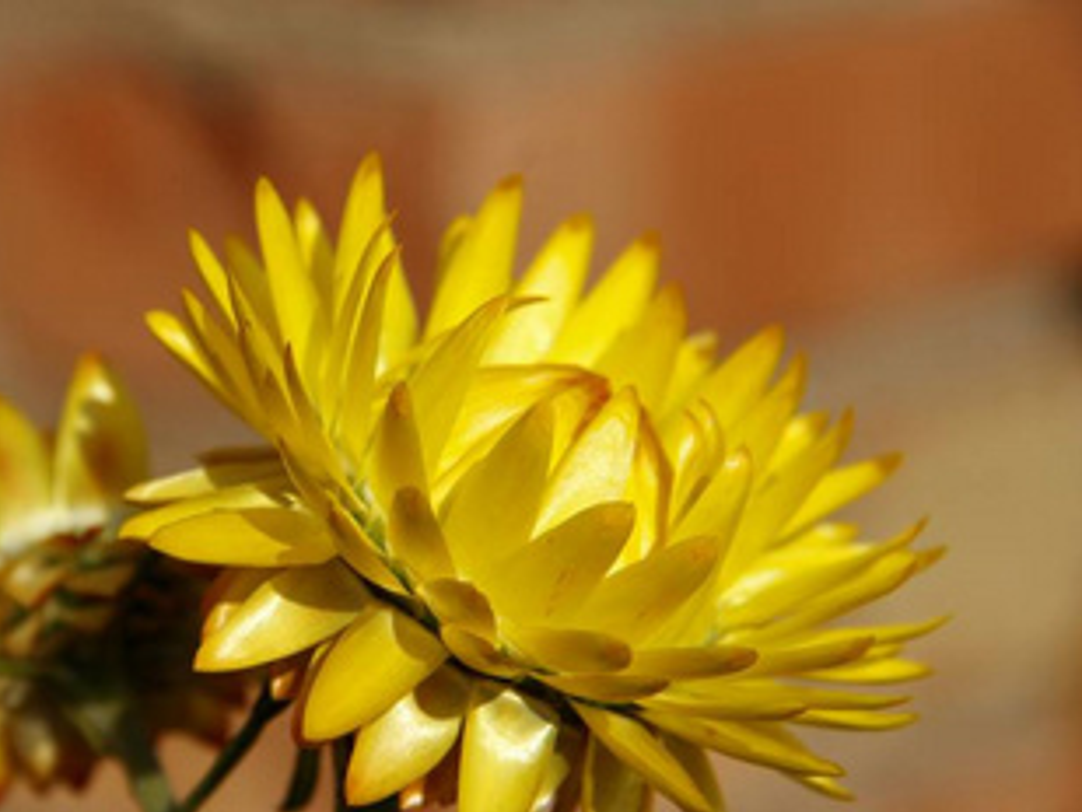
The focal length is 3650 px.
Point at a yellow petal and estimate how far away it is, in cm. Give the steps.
Location: (747, 743)
Edges: (646, 715), (842, 768)
Span in the image = sqrt((842 - 646)^2 + (768 - 715)^2) = 203 px
Real span: about 1.5 cm
Depth = focal length * real span / span in the image = 3650 * 1.5 / 203 = 27.0 cm
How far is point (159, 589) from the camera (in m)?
0.298
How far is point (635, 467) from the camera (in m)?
0.280
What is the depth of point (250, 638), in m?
0.265
